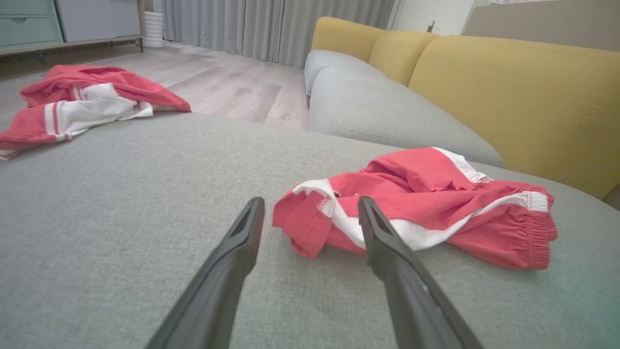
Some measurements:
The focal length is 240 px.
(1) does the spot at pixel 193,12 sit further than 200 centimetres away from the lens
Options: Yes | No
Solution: Yes
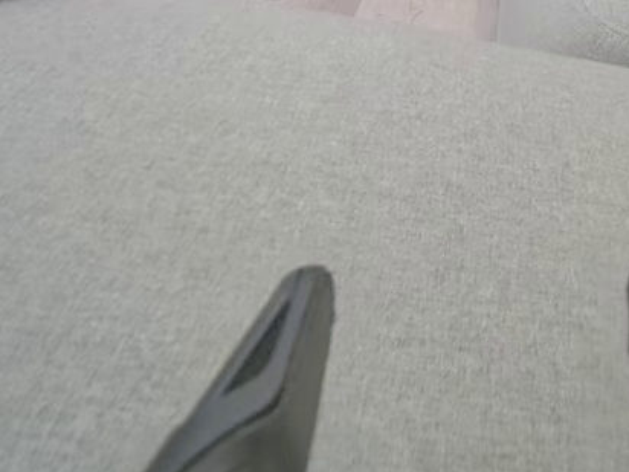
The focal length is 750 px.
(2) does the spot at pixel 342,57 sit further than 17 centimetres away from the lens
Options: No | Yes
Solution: Yes
